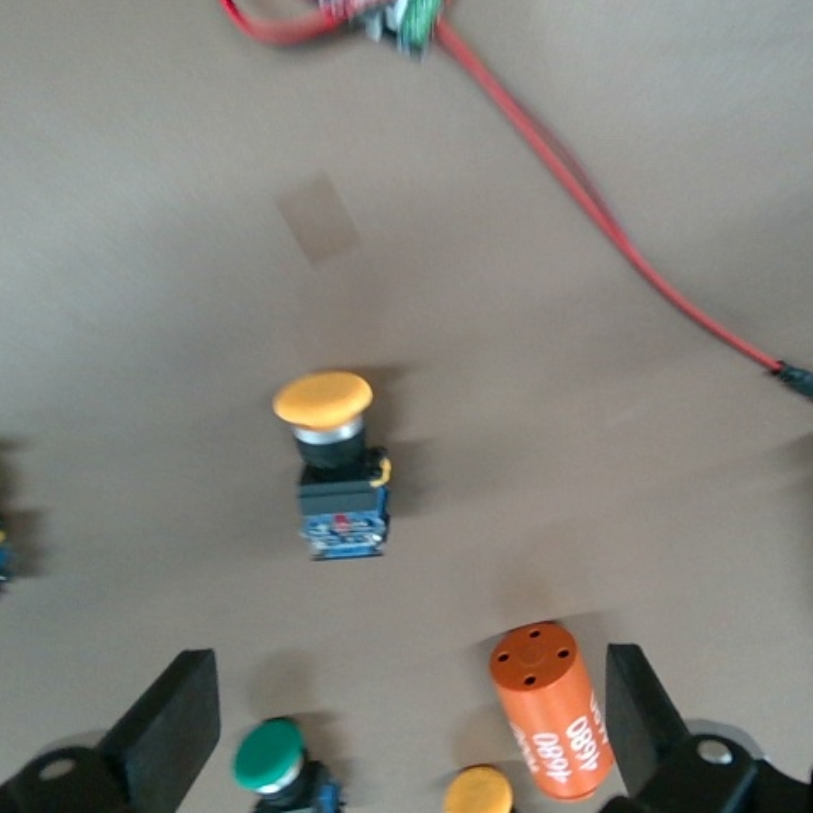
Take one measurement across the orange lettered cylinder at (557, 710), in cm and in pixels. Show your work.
Real size ≈ 4.2 cm
Opposite edges: (512, 727), (594, 697)
Size in the image = √((594 − 512)² + (727 − 697)²) = 87 px
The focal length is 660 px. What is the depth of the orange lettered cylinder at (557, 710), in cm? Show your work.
Distance from the camera = focal length × real size ÷ size in the image = 660 × 4.2 ÷ 87 = 31.9 cm
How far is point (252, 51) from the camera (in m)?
0.236
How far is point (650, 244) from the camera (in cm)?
26.2
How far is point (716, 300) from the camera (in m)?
0.271
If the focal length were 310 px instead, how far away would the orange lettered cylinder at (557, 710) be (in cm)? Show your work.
Distance from the camera = focal length × real size ÷ size in the image = 310 × 4.2 ÷ 87 = 15.0 cm
